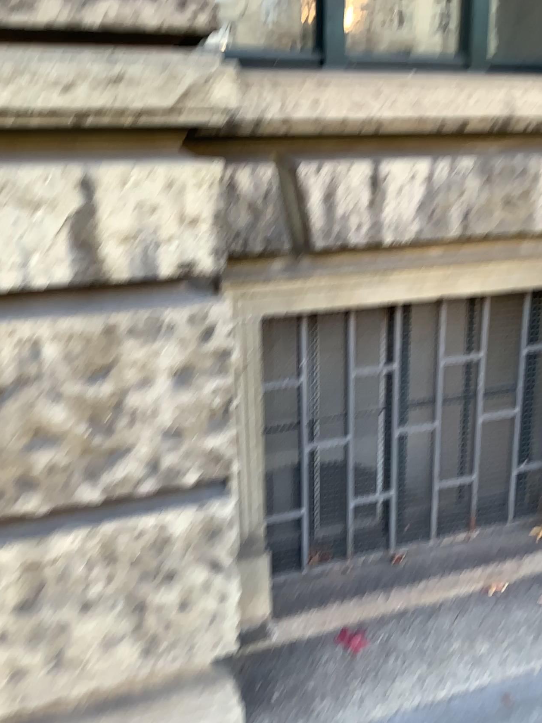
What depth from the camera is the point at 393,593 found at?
2441 millimetres

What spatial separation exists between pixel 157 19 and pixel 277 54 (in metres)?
0.72

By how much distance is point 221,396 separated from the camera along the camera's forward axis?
166cm

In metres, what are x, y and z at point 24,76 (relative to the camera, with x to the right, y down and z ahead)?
(-0.47, -0.54, 1.28)

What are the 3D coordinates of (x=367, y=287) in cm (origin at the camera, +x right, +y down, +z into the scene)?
(30, -23, 211)

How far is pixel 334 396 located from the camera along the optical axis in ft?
7.65

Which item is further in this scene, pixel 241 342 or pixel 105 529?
pixel 241 342

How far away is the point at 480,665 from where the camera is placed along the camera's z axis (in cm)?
220

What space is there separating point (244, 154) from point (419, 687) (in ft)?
5.40

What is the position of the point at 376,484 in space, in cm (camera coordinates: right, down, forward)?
(39, 45, 255)

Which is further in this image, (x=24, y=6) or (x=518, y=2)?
(x=518, y=2)

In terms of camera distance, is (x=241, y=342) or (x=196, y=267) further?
(x=241, y=342)

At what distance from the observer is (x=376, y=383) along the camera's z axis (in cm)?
239

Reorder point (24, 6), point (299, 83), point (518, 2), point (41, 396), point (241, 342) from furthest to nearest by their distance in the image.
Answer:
point (518, 2)
point (241, 342)
point (299, 83)
point (41, 396)
point (24, 6)

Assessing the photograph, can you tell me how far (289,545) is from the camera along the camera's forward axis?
2455 millimetres

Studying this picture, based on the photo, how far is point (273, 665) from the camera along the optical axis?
2.18 m

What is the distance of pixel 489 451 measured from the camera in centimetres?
268

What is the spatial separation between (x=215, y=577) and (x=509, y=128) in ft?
5.21

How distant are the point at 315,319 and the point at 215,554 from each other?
0.83 metres

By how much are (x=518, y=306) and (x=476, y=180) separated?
0.63 meters

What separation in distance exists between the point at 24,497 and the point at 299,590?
1.20 meters

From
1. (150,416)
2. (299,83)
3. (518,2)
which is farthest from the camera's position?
(518,2)

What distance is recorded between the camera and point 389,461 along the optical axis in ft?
8.27
